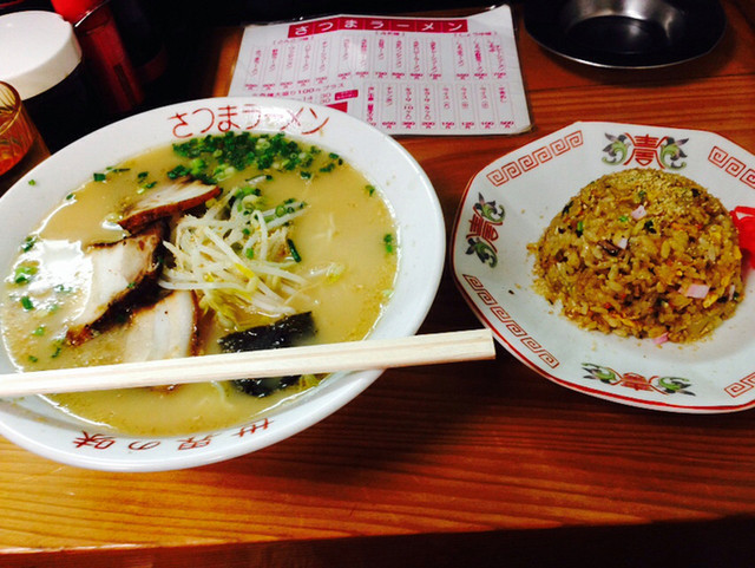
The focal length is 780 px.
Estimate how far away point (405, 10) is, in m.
0.731
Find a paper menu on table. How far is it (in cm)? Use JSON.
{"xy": [394, 70], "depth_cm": 65.4}
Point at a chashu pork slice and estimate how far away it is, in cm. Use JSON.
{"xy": [117, 276], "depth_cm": 43.3}
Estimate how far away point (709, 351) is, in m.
0.418
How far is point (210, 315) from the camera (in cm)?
42.4
